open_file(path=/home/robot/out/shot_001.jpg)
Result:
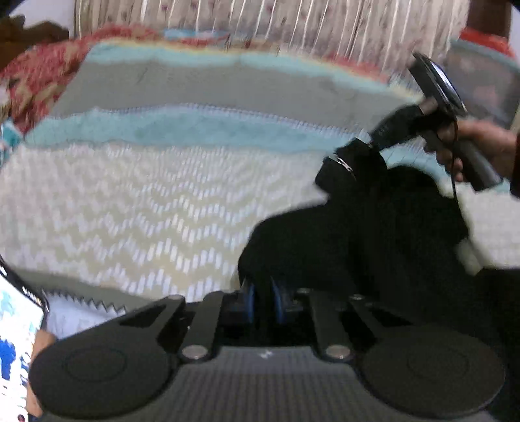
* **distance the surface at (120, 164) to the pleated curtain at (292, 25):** 1.041 m
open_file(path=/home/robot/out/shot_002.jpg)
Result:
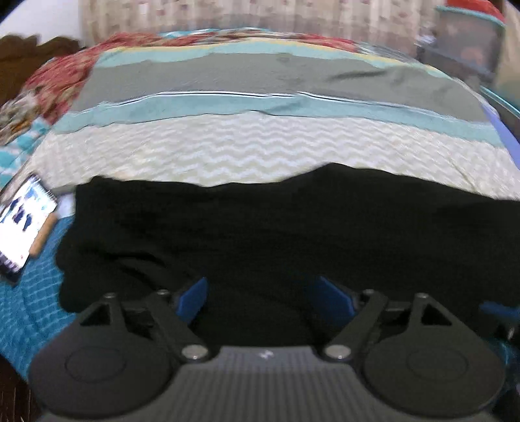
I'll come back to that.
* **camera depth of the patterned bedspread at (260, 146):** 0.382 m
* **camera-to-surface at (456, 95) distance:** 0.514 m
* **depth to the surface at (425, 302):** 0.077 m
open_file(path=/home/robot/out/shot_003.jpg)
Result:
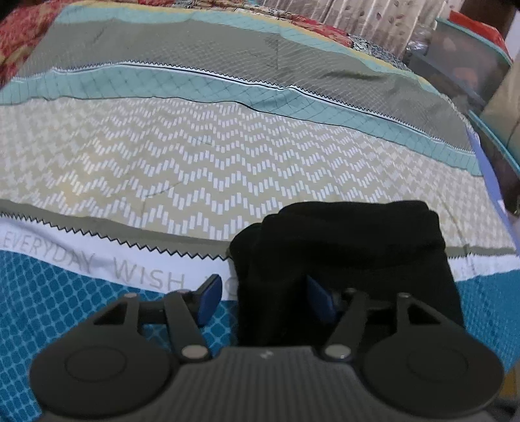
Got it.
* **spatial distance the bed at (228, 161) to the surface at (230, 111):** 0.126 m
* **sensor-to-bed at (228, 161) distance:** 0.293 m
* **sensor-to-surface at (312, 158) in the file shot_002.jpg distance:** 0.359 m
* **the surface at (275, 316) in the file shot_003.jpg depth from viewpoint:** 0.140 m
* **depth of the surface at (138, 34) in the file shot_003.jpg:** 0.363 m
